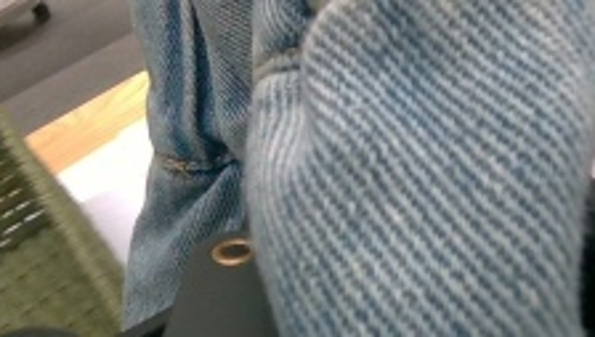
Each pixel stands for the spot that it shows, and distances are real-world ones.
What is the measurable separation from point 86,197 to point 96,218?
27 mm

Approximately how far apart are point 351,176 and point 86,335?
36.3cm

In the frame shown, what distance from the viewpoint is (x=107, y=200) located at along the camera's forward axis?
17.82 inches

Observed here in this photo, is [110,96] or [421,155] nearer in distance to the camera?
[421,155]

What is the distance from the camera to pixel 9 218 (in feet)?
1.394

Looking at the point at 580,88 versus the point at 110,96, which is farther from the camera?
the point at 110,96

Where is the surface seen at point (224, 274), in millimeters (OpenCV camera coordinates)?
(-9, 14, 76)

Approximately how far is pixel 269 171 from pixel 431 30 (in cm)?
2.2

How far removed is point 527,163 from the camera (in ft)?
0.171

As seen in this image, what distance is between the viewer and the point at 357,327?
5.5 centimetres

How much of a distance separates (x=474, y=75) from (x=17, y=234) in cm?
44.1

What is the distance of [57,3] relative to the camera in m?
2.065

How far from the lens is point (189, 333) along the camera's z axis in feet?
0.217

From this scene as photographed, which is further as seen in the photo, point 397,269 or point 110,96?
point 110,96

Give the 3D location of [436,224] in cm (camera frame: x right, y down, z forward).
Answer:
(1.3, 0.5, 5.3)

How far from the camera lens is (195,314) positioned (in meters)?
0.069

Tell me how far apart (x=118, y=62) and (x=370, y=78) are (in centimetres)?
183.7

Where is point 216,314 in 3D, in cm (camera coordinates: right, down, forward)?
(-0.9, 1.7, 6.9)

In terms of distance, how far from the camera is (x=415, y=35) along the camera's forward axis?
5.3 centimetres

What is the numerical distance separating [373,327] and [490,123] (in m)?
0.022

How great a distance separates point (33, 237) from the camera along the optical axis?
0.440 metres
